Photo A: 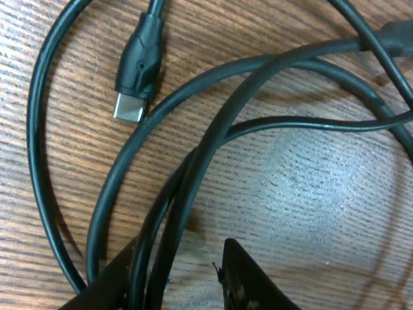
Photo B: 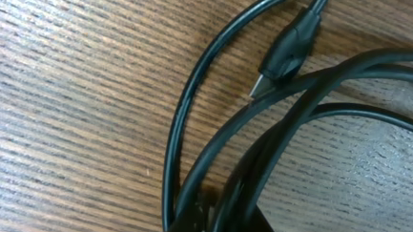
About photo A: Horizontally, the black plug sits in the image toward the left.
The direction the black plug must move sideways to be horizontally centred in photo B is left.
